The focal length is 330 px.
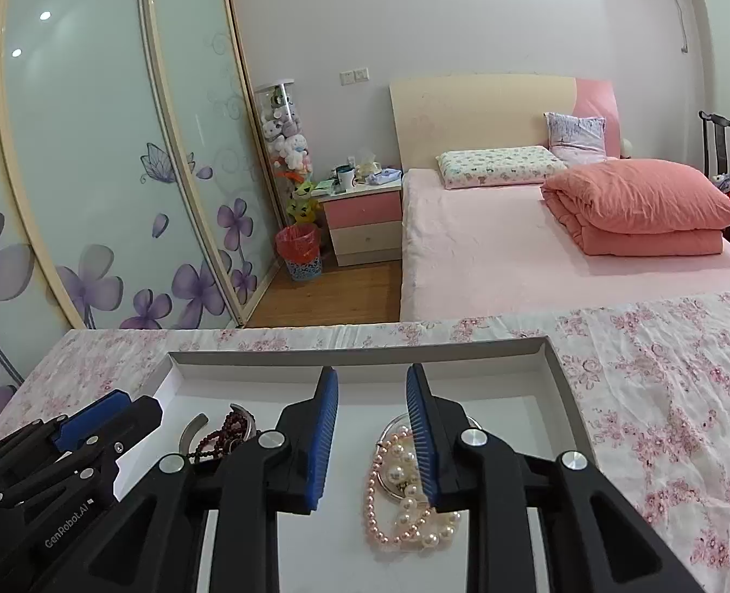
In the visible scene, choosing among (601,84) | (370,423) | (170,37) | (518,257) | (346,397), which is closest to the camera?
(370,423)

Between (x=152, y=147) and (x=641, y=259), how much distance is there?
6.096 ft

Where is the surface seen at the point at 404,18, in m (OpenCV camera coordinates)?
(0.220, -1.628, 1.454)

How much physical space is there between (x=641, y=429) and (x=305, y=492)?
0.740 feet

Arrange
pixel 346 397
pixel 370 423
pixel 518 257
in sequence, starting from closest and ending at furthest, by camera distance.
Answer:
pixel 370 423 → pixel 346 397 → pixel 518 257

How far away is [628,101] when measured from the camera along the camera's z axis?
4.692 feet

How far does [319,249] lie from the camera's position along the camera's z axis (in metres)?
2.03

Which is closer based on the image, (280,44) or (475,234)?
(475,234)

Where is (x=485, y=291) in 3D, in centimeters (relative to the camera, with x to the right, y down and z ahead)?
(32.0, -1.4, 85.1)

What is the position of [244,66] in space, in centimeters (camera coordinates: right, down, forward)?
(-78.1, -146.7, 167.5)

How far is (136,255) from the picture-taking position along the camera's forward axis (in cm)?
103.6

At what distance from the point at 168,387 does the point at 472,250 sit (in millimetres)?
956

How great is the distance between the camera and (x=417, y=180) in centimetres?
172.6

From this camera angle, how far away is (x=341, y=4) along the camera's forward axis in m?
1.43

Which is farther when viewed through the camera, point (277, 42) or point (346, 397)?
point (277, 42)

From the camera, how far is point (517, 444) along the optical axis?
7.13 inches

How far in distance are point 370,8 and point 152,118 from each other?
4.536 feet

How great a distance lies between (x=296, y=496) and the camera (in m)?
0.07

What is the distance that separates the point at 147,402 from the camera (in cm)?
14.2

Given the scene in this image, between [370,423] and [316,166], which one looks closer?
[370,423]

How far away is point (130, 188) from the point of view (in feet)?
3.25

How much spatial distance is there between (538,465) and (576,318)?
0.24 meters

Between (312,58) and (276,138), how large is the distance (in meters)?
0.57
